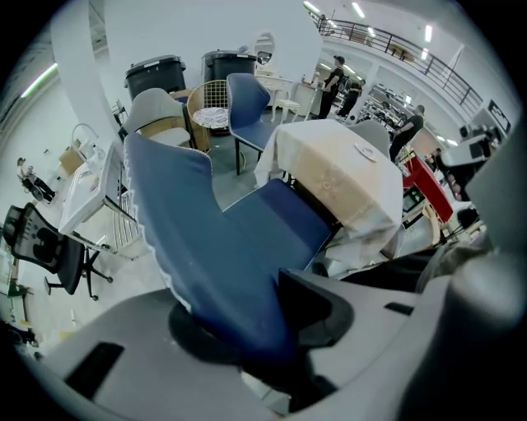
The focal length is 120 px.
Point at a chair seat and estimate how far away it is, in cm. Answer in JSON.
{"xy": [288, 233], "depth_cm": 48.4}
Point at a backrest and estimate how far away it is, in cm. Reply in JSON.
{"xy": [248, 97], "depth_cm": 71.0}
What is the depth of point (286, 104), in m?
1.56
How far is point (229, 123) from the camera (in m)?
0.76
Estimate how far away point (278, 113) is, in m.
2.17
